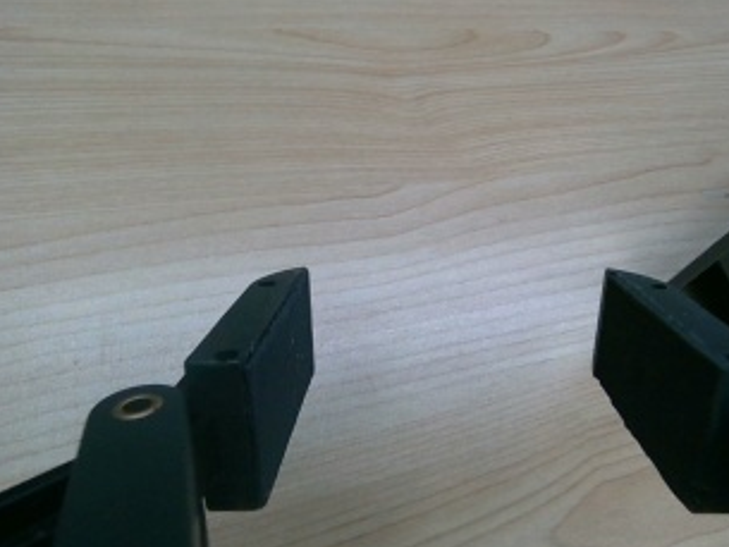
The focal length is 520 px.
depth of the spot at (29, 538)	6 cm
measured depth of the spot at (407, 225)	20 cm
the spot at (268, 529) depth (from camera)	14 cm
the spot at (677, 225) rearward offset from the spot at (161, 404)	15 cm
